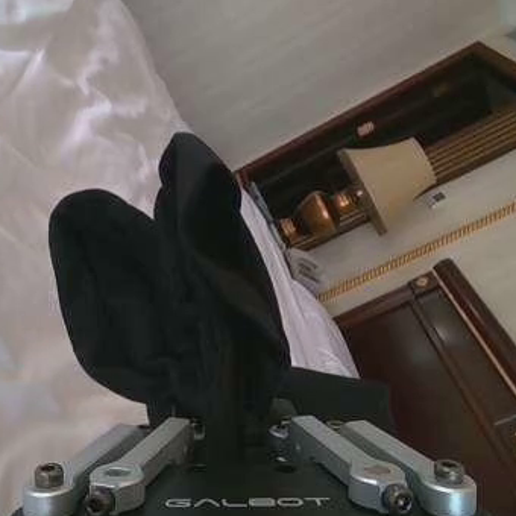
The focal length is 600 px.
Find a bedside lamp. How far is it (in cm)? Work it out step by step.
Location: (392, 175)
Edge pixels: (360, 192), (429, 159)
Size in the image = sqrt((429 - 360)^2 + (192 - 159)^2) = 76 px
Real size ≈ 32.2 cm
Depth = focal length * real size / size in the image = 600 * 32.2 / 76 = 254.2 cm
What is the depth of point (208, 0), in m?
3.300
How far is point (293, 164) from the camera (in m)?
3.744
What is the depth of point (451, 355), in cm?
210.0
